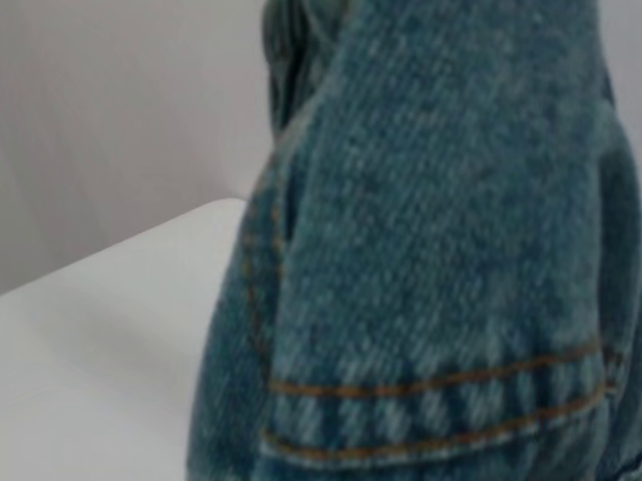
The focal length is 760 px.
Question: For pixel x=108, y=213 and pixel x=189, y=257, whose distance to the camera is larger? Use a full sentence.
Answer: When pixel x=108, y=213 and pixel x=189, y=257 are compared by camera distance, the farther is pixel x=108, y=213.

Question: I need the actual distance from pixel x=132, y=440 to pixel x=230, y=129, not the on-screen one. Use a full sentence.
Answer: Pixel x=132, y=440 and pixel x=230, y=129 sit about 32 centimeters from each other.

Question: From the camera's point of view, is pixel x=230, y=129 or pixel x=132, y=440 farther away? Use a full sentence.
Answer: As for pixel x=132, y=440 and pixel x=230, y=129, the farther away is pixel x=230, y=129.

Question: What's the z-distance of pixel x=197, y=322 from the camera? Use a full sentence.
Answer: Seen from the camera, pixel x=197, y=322 lies at a depth of 54 centimeters.

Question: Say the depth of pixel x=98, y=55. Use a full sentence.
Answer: In this image, the depth of pixel x=98, y=55 is roughly 75 centimeters.

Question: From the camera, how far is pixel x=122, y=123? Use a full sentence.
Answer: As far as I can tell, pixel x=122, y=123 is 78 centimeters from the camera.

